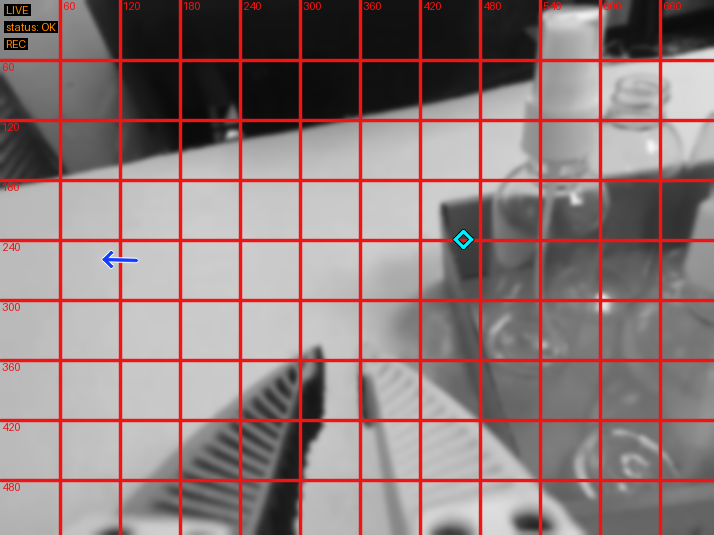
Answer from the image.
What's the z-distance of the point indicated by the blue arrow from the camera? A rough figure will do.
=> Looks like 44 cm.
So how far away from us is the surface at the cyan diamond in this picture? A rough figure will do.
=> The surface at the cyan diamond sits about 33 cm away.
